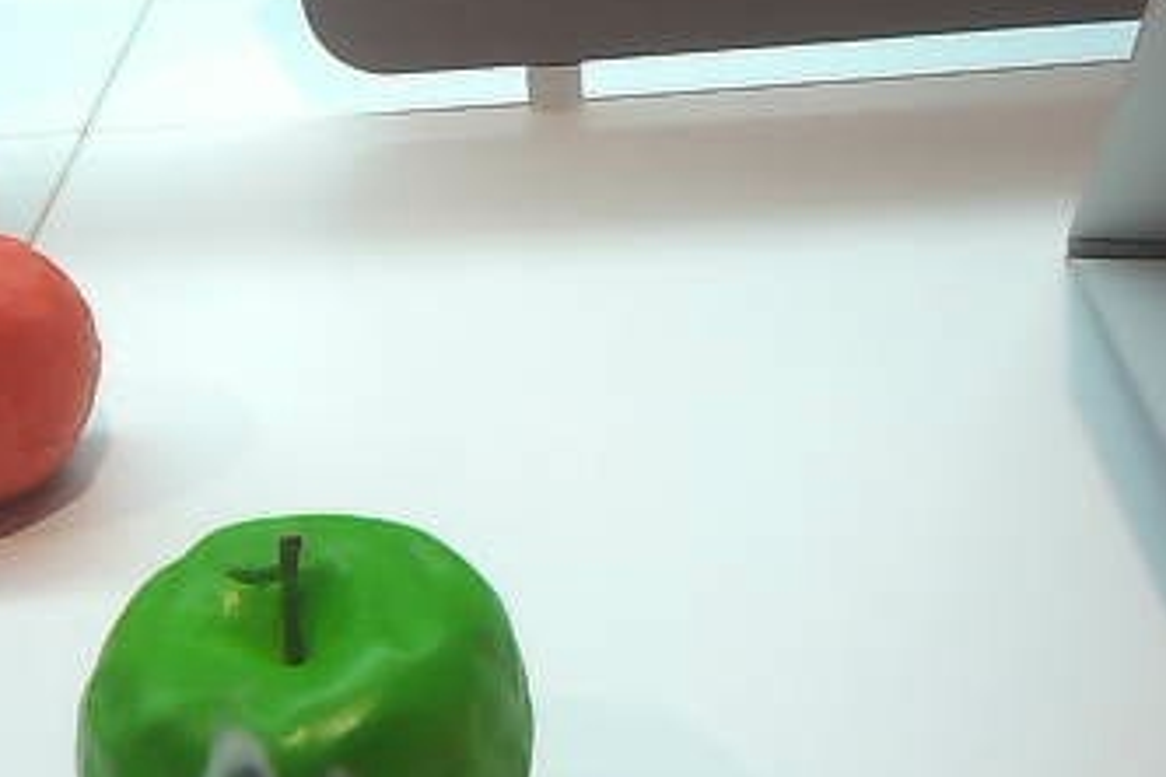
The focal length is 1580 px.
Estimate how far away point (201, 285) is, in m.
0.54
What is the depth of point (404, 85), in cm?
69.3
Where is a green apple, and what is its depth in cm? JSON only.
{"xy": [344, 638], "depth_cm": 26.3}
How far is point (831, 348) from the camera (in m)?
0.47
